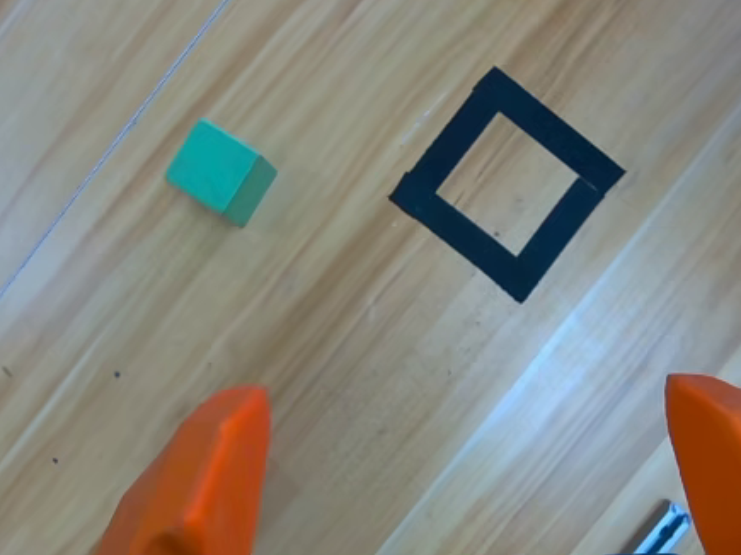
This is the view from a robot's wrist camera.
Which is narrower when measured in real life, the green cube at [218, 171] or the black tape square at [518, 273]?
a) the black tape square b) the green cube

b

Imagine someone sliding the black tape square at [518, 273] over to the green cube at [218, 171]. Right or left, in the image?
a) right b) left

b

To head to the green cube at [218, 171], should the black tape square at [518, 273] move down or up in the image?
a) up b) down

a

